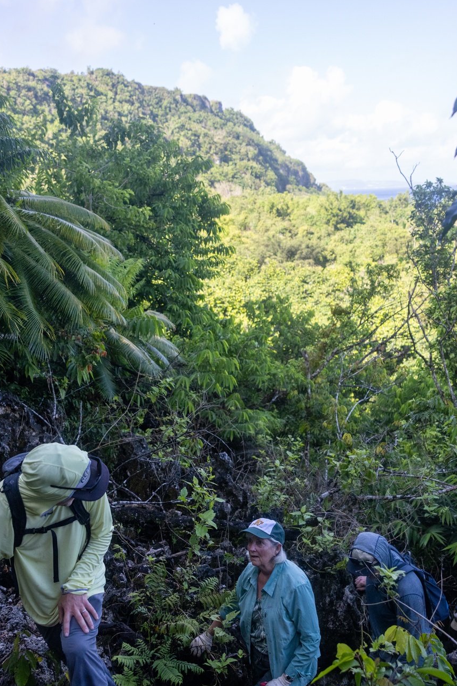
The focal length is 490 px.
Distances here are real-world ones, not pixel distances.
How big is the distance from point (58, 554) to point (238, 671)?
2.05 m

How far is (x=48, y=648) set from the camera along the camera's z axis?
3013 mm

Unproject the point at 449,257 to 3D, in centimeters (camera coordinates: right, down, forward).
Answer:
(489, -189, 1100)

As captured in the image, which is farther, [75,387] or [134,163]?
[134,163]

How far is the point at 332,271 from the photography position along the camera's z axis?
30.1 metres

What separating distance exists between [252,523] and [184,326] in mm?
8949

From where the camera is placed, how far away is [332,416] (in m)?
8.78

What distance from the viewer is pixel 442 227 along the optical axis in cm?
148

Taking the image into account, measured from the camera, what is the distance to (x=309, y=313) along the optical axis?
43.5ft

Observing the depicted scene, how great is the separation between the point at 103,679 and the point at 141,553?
2.00 metres

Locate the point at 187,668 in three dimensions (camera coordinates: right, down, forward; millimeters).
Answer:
(-282, 2212, 3277)

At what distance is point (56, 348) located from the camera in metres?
6.26

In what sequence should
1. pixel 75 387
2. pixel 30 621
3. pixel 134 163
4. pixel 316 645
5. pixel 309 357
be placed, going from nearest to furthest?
pixel 316 645 → pixel 30 621 → pixel 75 387 → pixel 309 357 → pixel 134 163

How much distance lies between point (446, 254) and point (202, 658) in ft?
32.9

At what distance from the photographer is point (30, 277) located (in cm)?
602

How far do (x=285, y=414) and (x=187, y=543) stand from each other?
17.4ft

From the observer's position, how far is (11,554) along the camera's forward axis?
2300 millimetres

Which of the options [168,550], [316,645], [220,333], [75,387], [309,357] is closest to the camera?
[316,645]

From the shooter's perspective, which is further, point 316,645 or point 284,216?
point 284,216

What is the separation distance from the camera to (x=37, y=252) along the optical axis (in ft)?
19.7

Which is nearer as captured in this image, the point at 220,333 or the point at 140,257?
the point at 220,333

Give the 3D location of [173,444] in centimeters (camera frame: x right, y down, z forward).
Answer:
(-60, 110, 534)

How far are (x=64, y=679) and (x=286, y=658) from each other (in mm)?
1321
